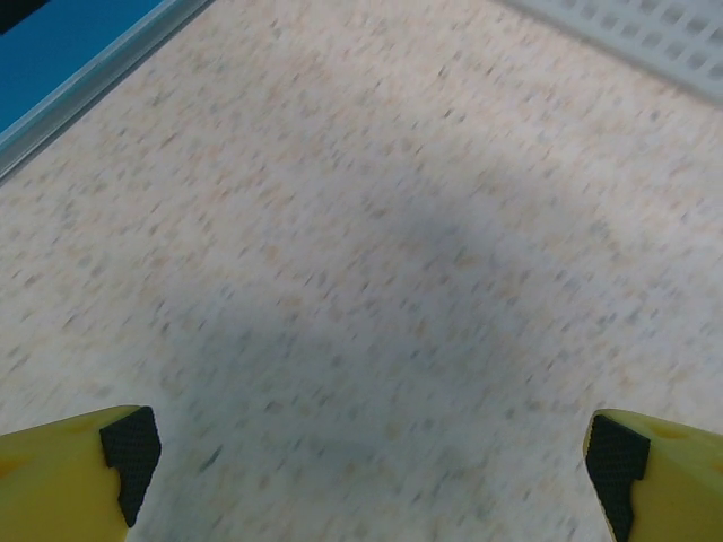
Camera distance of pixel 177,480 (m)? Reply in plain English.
The distance between the lens and pixel 177,480 is 0.134 meters.

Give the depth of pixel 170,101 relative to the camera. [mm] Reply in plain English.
The distance between the lens and pixel 170,101 is 197 millimeters.

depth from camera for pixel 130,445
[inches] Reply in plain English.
Pixel 130,445 appears at a camera distance of 3.4 inches.

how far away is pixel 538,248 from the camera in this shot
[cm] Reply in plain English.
The range from the camera to pixel 538,248 is 17.5 centimeters.

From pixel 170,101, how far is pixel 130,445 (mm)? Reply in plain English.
From pixel 170,101 to pixel 130,445 it is 163 millimeters.

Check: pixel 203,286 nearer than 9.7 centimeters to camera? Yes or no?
No.

